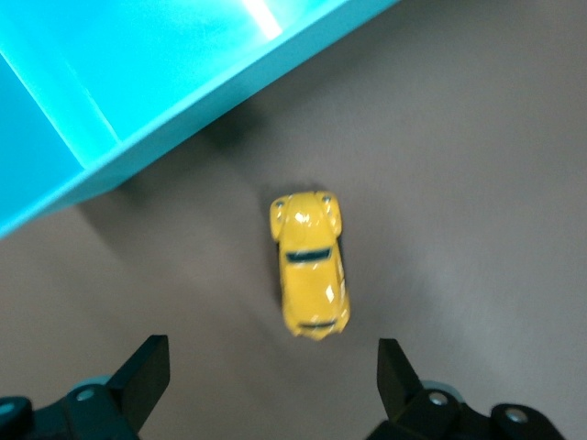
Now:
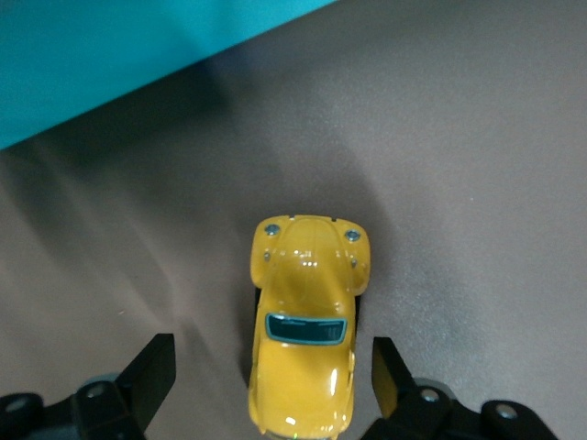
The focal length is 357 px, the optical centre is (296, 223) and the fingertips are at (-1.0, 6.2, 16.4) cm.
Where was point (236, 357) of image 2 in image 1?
[270, 292]
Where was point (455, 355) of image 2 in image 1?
[407, 266]
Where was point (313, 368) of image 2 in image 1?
[318, 278]
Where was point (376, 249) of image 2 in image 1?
[343, 208]
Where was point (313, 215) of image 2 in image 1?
[302, 192]
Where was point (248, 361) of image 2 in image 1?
[278, 290]
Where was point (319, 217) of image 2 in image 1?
[306, 192]
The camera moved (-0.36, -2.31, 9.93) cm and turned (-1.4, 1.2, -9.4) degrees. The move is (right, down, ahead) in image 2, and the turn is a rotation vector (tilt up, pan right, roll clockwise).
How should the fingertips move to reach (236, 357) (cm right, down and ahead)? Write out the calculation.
Same point in image 1: (270, 292)
Lens distortion: small
With the camera's turn undone = (270, 292) rotated by (1.4, -1.2, 9.4) degrees = (252, 277)
Disparity in y = 277 - 357 = -80 px
Pixels from centre = 277 - 223 = 54 px
Depth = (focal length * move down - pixels from centre * move ahead) / disparity = (357 * (-2.31) - 54 * 9.93) / (-80) = (-824.67 - 536.22) / (-80) = -1360.89 / (-80) = 17.0 cm
Right of the camera = (x - centre x) * depth / focal length = (236 - 296) * 17.0 / 357 = -2.9 cm
Down from the camera = (y - centre y) * depth / focal length = (357 - 223) * 17.0 / 357 = 6.4 cm
Offset = (right, down, depth) - fingertips = (-2.9, 6.4, 17.0) - (-1.0, 6.2, 16.4) = (-1.9, 0.2, 0.6) cm
Is that point where the fingertips would close? maybe
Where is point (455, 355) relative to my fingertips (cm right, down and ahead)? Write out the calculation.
Same point in image 1: (407, 266)
Lens distortion: small
With the camera's turn undone = (407, 266) rotated by (1.4, -1.2, 9.4) degrees = (391, 274)
Disparity in y = 274 - 355 = -81 px
Pixels from centre = 274 - 223 = 51 px
Depth = (focal length * move down - pixels from centre * move ahead) / disparity = (357 * (-2.31) - 51 * 9.93) / (-81) = (-824.67 - 506.43) / (-81) = -1331.1 / (-81) = 16.4 cm
Right of the camera = (x - centre x) * depth / focal length = (455 - 296) * 16.4 / 357 = 7.3 cm
Down from the camera = (y - centre y) * depth / focal length = (355 - 223) * 16.4 / 357 = 6.1 cm
Offset = (right, down, depth) - fingertips = (7.3, 6.1, 16.4) - (-1.0, 6.2, 16.4) = (8.3, -0.1, 0.0) cm
Is that point where the fingertips would close? no
